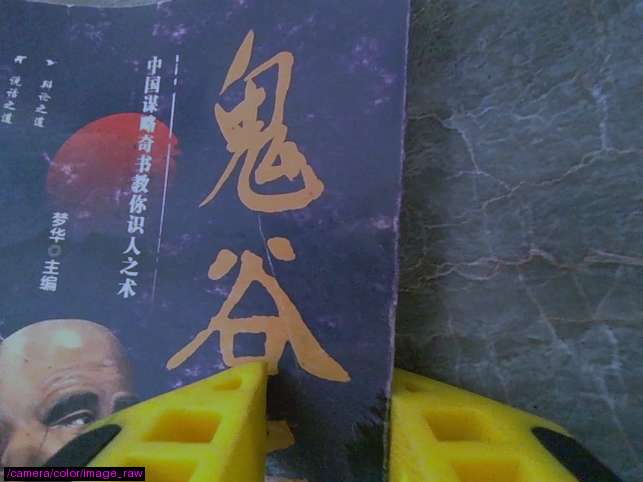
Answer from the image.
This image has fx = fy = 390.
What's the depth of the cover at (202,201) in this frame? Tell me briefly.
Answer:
About 4.0 inches.
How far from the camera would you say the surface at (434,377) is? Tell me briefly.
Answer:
3.4 inches or so.
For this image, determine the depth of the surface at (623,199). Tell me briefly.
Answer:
Maybe 2.8 inches.
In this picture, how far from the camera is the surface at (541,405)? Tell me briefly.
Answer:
Close to 3.0 inches.
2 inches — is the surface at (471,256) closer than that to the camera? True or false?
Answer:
False.
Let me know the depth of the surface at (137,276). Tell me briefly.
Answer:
Looks like 4.1 inches.
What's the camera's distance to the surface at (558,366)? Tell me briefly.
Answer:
About 3.0 inches.
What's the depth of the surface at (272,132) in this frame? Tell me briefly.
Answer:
Roughly 3.7 inches.
